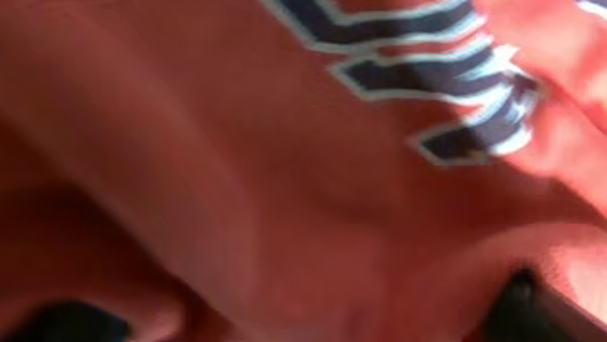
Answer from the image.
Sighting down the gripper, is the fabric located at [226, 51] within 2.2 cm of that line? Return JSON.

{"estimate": false}

